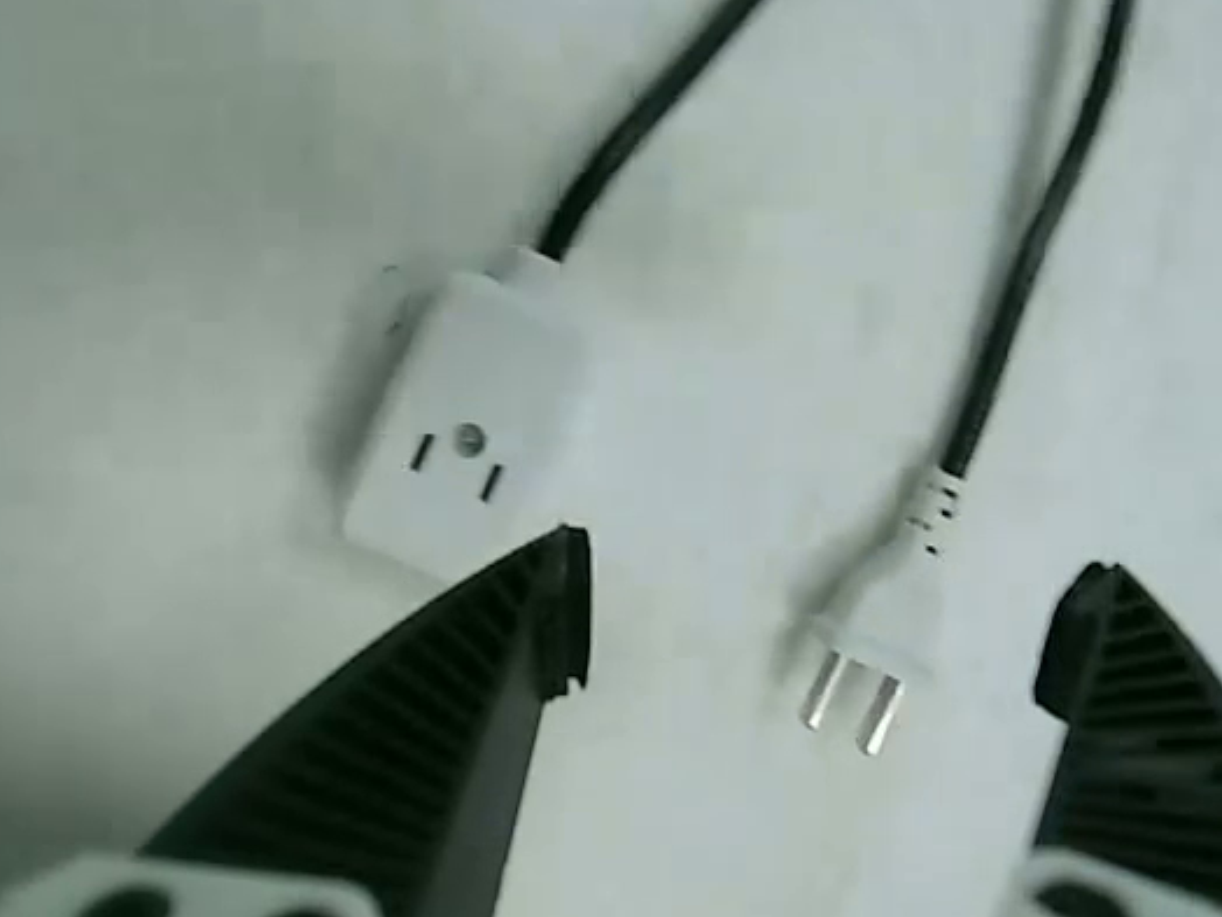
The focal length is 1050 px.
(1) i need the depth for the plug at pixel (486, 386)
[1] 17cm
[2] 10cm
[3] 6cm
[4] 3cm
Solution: [1]
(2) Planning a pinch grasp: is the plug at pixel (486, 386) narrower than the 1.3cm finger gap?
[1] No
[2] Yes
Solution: [1]
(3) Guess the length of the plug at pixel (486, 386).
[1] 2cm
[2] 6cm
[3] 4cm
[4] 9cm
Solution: [2]
